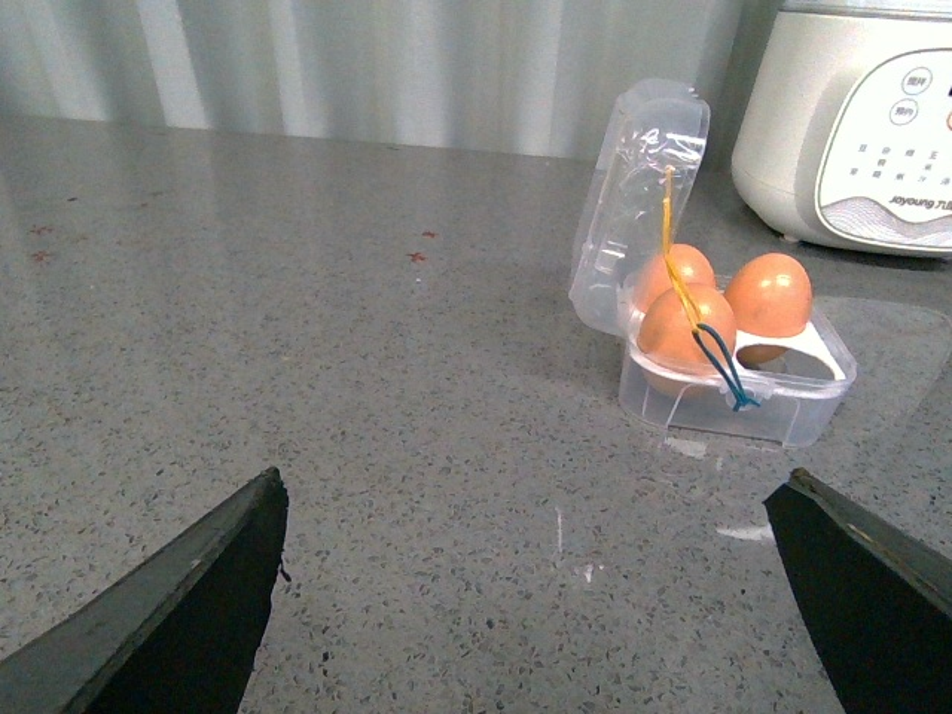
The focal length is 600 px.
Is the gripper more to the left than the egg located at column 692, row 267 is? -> Yep.
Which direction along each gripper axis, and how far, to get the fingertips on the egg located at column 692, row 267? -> Right by 9.8 cm, down by 3.4 cm, forward by 19.9 cm.
